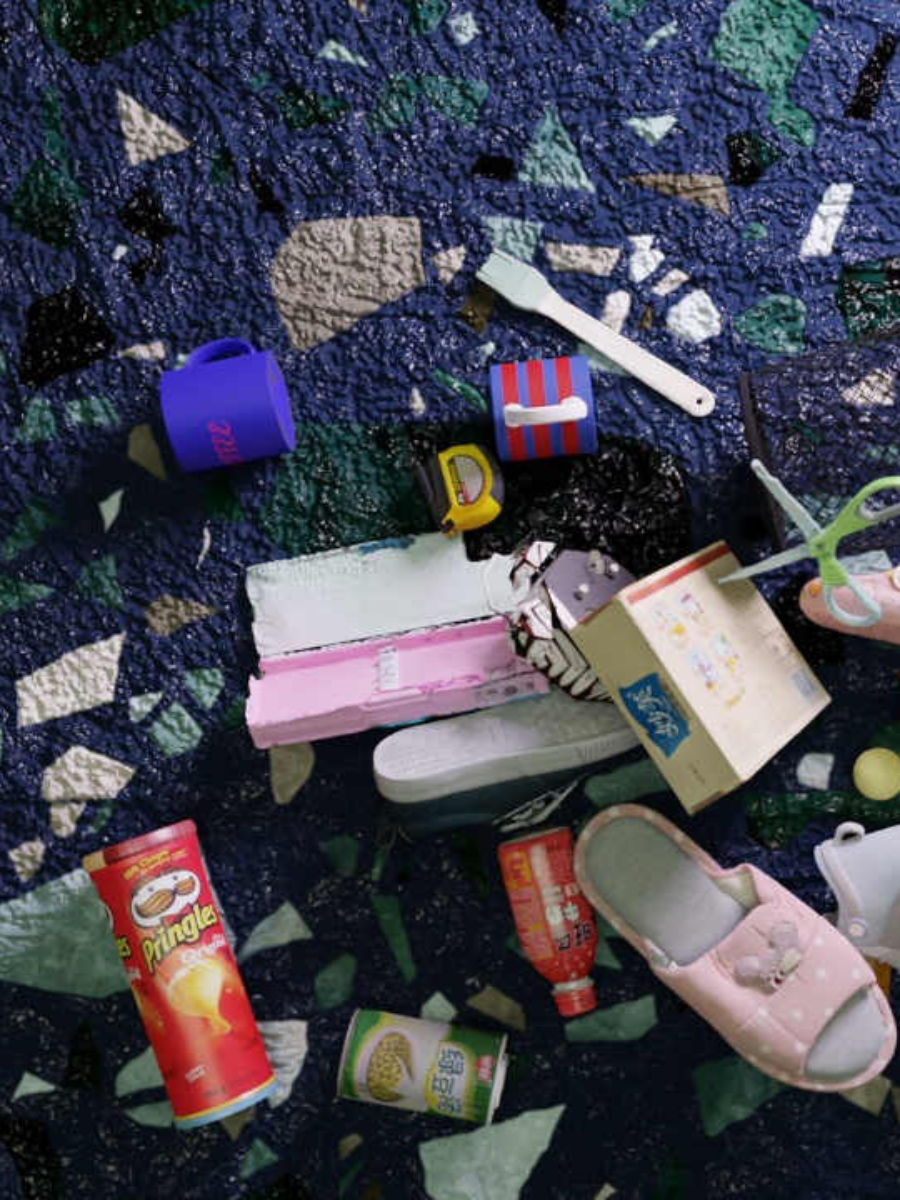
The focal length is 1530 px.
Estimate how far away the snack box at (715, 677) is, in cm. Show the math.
Edges: (640, 579), (764, 766)
True size across the line of sight: about 16.3 cm
Size in the image = sqrt((764 - 640)^2 + (766 - 579)^2) = 224 px
Distance = focal length * true size / size in the image = 1530 * 16.3 / 224 = 111.3 cm
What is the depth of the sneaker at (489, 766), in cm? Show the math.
Edges: (377, 791), (632, 730)
True size across the line of sight: about 20.0 cm
Size in the image = sqrt((632 - 377)^2 + (791 - 730)^2) = 262 px
Distance = focal length * true size / size in the image = 1530 * 20.0 / 262 = 116.8 cm
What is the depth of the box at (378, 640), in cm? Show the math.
Edges: (250, 733), (544, 678)
True size across the line of sight: about 23.3 cm
Size in the image = sqrt((544 - 250)^2 + (733 - 678)^2) = 299 px
Distance = focal length * true size / size in the image = 1530 * 23.3 / 299 = 119.2 cm
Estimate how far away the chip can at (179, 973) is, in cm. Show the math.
Edges: (136, 837), (235, 1114)
True size across the line of sight: about 22.3 cm
Size in the image = sqrt((235 - 136)^2 + (1114 - 837)^2) = 294 px
Distance = focal length * true size / size in the image = 1530 * 22.3 / 294 = 116.1 cm
